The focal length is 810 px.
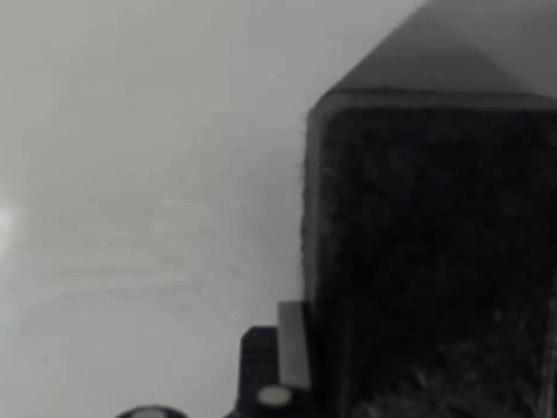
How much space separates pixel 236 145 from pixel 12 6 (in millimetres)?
48

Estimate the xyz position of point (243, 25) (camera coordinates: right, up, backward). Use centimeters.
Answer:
(-0.7, 3.5, -15.4)

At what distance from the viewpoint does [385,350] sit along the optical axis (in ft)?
0.464

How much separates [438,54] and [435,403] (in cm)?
6.7

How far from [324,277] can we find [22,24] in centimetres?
7.3

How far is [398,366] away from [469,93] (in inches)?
2.11

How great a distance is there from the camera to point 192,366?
0.555 feet

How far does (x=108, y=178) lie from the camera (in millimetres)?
159

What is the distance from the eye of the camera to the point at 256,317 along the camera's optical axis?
0.168m

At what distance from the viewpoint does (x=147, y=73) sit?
155 mm

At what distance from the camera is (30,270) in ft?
0.531

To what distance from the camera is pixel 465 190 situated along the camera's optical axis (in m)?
0.136

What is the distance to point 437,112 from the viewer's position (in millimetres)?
134

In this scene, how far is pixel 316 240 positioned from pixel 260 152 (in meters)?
0.028

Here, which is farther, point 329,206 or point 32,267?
point 32,267

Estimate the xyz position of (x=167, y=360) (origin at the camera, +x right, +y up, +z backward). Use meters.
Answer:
(-0.023, -0.032, -0.169)

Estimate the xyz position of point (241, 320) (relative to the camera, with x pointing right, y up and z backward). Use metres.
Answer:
(-0.008, -0.024, -0.168)

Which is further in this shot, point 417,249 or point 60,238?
point 60,238

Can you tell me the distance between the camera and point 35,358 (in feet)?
0.545

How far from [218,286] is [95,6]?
0.195 ft

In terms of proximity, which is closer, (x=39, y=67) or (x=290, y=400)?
(x=290, y=400)
